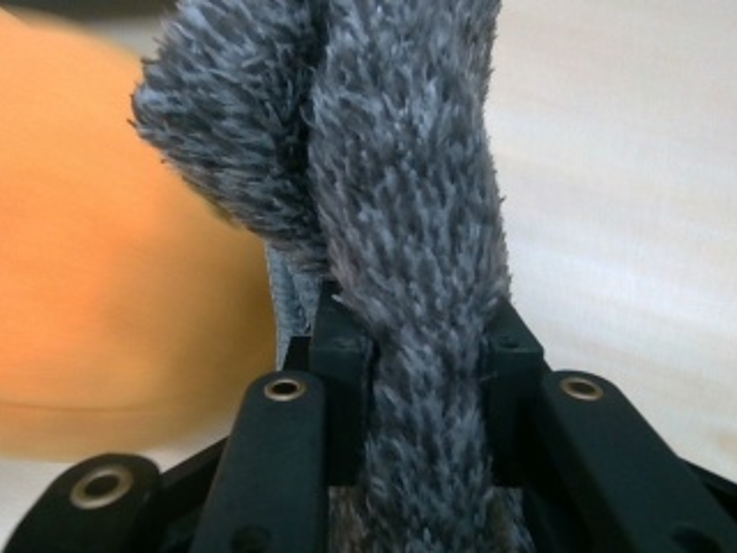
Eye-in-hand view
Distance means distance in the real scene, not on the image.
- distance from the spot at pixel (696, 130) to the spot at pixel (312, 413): 24.1cm
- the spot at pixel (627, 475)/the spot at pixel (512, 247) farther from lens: the spot at pixel (512, 247)
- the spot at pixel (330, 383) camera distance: 7.5cm
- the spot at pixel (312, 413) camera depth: 6.6cm
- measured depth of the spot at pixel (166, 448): 16.9cm
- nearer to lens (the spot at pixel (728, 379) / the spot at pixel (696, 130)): the spot at pixel (728, 379)
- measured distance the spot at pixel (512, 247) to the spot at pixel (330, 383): 14.9cm
